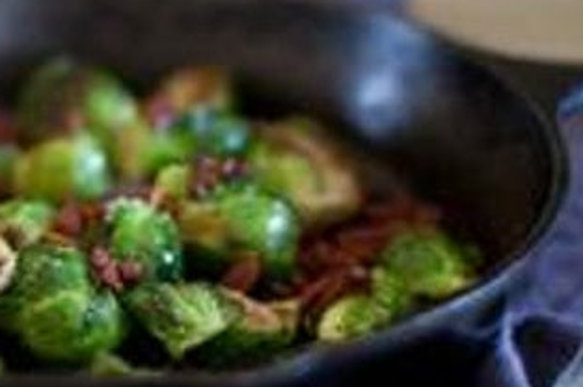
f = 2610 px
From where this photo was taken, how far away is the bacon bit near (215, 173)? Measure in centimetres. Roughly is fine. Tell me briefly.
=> About 69 centimeters.
